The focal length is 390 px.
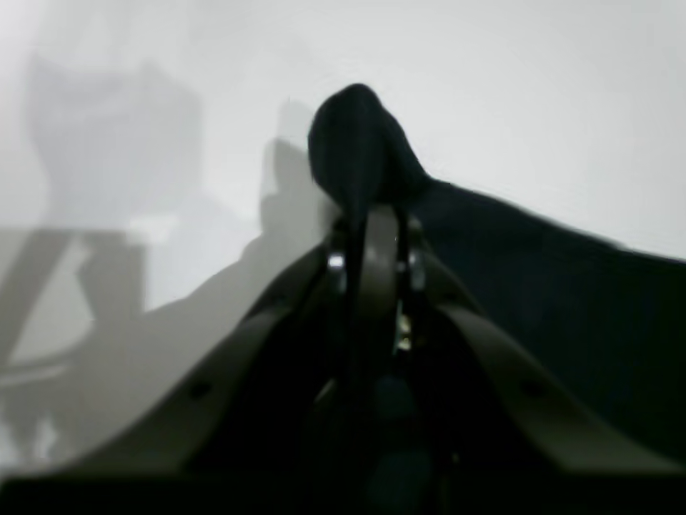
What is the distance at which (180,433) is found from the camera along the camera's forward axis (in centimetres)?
5.6

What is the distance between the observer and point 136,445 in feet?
0.178

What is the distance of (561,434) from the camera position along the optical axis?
0.172ft

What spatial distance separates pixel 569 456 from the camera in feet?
0.161

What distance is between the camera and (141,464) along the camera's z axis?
52mm

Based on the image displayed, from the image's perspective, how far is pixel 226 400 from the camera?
6.2 centimetres

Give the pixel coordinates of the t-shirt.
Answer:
(617, 307)

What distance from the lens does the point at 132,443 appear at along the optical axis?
55 millimetres
